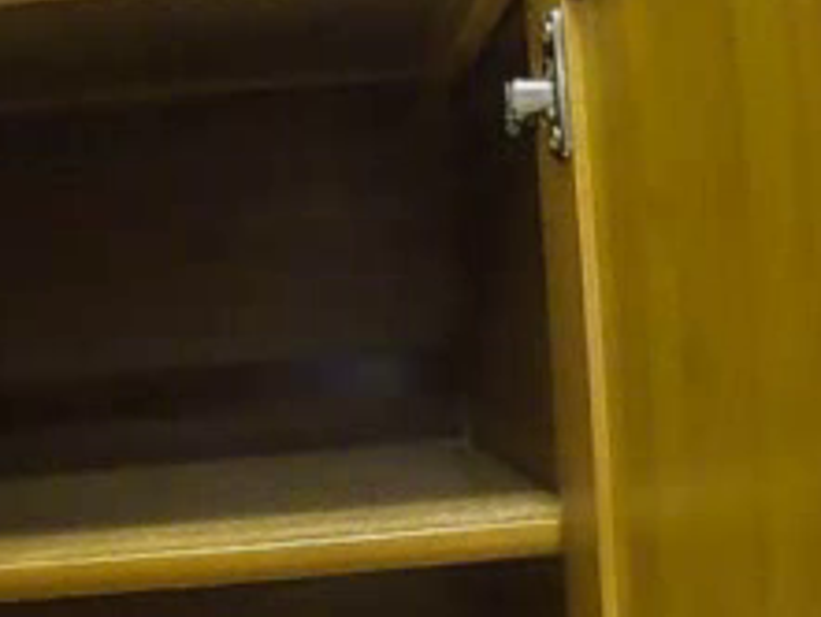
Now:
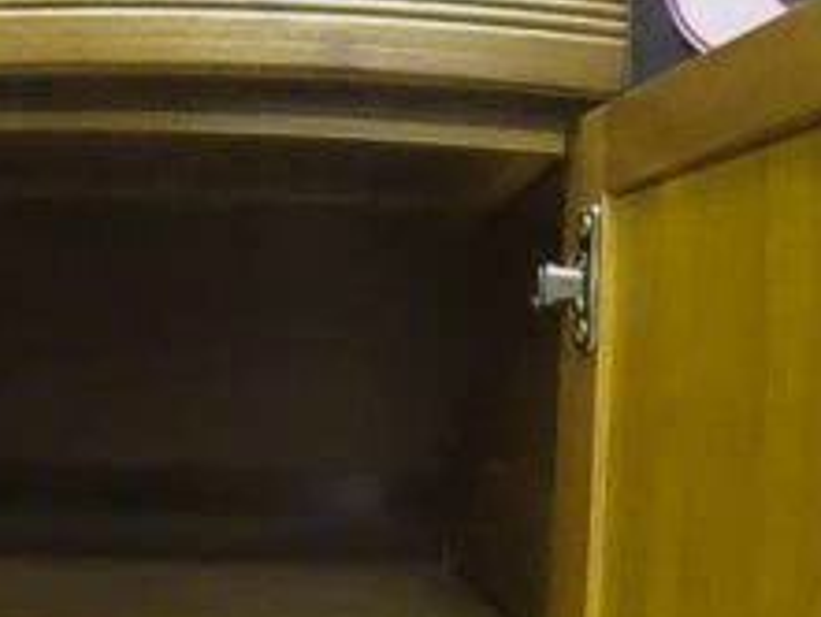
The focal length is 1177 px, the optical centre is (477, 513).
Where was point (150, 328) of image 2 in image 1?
[135, 233]
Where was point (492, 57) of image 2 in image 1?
out of view
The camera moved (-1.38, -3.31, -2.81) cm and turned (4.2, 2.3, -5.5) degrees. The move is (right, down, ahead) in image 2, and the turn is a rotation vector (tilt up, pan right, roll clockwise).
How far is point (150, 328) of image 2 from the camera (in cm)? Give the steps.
In image 1: (135, 233)
Lens distortion: too large to triangulate
Depth ≈ 72.4 cm
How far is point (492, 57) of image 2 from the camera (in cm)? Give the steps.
In image 1: out of view, so can't triangulate
Depth ≈ 39.5 cm
